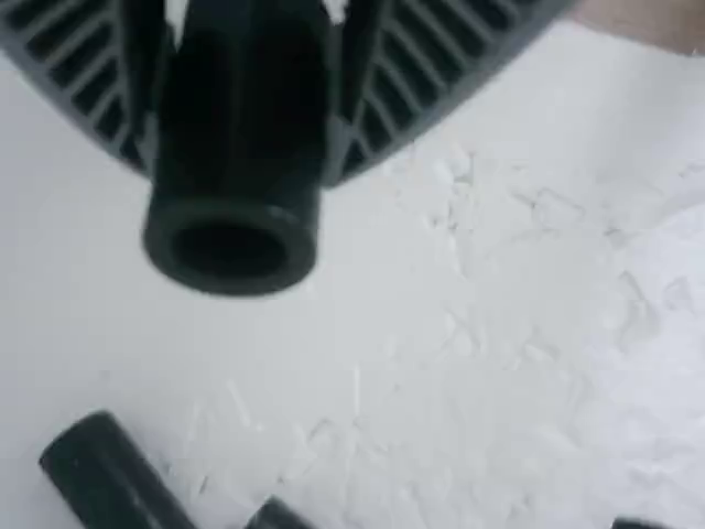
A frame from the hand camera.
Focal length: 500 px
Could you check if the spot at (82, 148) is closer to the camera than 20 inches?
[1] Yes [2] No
[1]

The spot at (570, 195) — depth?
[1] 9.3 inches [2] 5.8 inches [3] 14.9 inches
[1]

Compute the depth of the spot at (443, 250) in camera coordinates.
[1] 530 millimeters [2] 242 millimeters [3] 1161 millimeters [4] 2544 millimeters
[2]

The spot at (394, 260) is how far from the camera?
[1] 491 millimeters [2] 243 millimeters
[2]

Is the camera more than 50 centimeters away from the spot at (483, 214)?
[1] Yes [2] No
[2]

